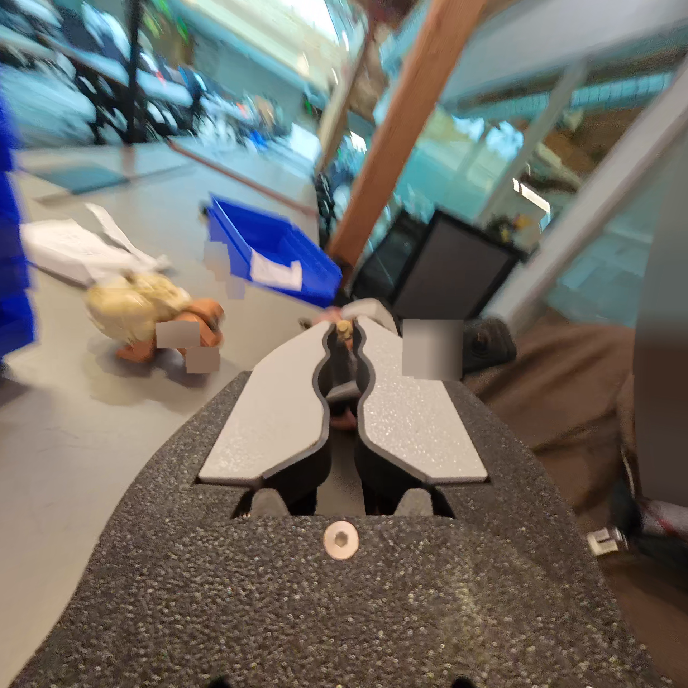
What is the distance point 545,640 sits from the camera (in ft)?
0.13

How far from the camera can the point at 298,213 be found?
4.912 feet

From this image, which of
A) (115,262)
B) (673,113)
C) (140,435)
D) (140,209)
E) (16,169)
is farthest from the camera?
(673,113)

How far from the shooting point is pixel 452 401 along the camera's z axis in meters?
0.08

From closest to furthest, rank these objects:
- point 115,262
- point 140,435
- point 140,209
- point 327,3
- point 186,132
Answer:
point 140,435
point 115,262
point 140,209
point 186,132
point 327,3

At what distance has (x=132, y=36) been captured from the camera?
956 mm

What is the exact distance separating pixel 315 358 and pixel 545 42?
13.225ft

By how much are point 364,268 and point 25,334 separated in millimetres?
1553

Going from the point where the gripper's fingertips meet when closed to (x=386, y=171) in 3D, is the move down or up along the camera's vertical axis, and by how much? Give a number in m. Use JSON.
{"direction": "up", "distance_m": 0.847}

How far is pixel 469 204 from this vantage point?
335.6 centimetres

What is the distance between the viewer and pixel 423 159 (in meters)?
4.19

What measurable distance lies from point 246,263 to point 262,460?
1.670 feet

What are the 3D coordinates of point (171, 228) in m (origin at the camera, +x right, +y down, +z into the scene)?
(-0.436, -0.292, 0.727)

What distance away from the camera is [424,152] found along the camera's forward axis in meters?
4.20

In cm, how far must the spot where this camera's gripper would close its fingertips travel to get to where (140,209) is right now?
84.7

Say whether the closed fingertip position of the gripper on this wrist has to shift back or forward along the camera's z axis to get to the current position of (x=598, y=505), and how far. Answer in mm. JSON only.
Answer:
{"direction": "forward", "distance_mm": 56}

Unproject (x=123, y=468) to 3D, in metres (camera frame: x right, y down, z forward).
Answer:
(-0.163, 0.093, 0.214)

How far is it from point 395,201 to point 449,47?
303.2cm

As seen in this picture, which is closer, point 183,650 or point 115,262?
point 183,650

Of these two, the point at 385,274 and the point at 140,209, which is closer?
the point at 140,209

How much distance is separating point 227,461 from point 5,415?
0.848 ft

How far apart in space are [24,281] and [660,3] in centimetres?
322.1

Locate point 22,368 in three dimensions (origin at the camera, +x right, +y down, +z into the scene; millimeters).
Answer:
(-264, 20, 237)

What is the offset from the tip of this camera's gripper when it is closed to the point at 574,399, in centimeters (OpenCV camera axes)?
(20.9, 6.0, 11.6)

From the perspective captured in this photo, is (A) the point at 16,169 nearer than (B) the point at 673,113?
Yes

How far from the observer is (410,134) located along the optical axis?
1.35 metres

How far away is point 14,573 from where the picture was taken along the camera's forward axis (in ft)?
0.51
